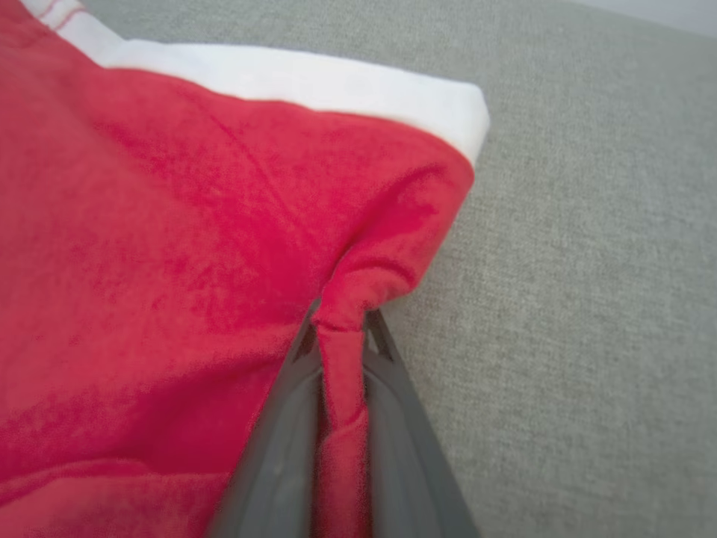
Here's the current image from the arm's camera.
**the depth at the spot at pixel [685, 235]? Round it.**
0.12 meters

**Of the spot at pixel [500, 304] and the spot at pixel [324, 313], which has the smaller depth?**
the spot at pixel [324, 313]

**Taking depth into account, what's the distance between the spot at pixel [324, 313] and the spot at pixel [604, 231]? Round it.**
0.10 meters

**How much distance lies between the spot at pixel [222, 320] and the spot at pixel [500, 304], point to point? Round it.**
0.08 meters

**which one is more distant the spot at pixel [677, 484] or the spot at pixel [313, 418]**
the spot at pixel [677, 484]

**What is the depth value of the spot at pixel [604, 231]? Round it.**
0.12 meters

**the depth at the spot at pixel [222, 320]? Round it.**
0.10 meters

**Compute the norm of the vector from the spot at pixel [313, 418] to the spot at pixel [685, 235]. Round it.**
0.14 meters

